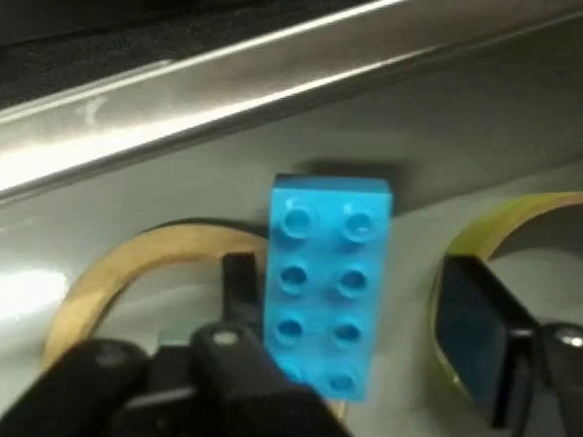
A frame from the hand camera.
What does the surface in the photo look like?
It is a smooth grey surface with a shiny metallic strip running along its edge.
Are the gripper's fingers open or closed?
The gripper's black fingers are spread open.
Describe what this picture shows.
A blue toy brick with round studs sits on a grey surface between a tan ring and a yellowish ring, with black gripper fingers at the bottom.
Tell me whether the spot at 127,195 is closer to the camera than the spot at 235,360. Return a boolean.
False
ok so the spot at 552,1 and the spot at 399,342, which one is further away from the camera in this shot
The spot at 399,342.
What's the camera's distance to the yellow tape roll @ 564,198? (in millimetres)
Roughly 229 millimeters.
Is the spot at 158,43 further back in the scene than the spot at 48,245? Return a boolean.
True
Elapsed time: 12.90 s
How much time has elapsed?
The elapsed time is 12.90 s.
